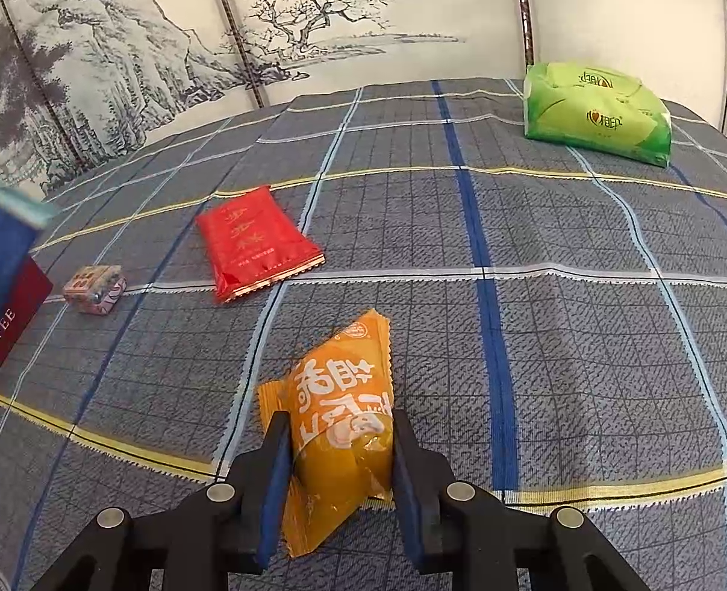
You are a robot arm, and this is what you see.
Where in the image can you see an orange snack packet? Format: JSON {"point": [343, 392]}
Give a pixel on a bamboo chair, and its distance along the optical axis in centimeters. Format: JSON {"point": null, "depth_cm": null}
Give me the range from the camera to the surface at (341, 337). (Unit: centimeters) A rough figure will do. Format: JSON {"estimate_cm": 12}
